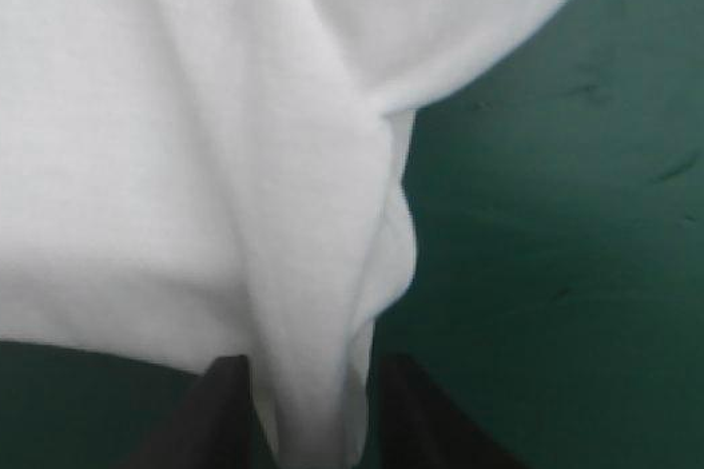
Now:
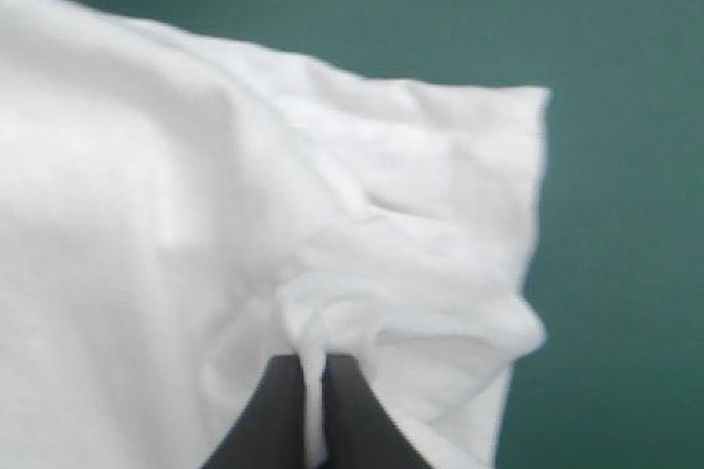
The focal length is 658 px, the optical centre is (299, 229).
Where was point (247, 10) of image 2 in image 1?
out of view
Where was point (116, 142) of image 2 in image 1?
out of view
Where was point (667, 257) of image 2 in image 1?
out of view
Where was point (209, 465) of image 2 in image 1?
on the gripper
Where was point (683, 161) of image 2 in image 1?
out of view
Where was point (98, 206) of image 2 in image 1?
out of view
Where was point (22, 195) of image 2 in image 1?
out of view
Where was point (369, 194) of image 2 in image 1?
out of view
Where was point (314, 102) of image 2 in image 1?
out of view
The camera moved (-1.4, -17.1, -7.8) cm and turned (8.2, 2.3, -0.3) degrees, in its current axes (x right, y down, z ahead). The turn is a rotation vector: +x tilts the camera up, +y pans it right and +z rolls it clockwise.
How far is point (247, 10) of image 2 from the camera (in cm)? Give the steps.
Match in image 1: out of view, so can't triangulate
Estimated depth ≈ 17.6 cm
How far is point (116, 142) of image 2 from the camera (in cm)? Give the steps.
Match in image 1: out of view, so can't triangulate
Estimated depth ≈ 17.5 cm
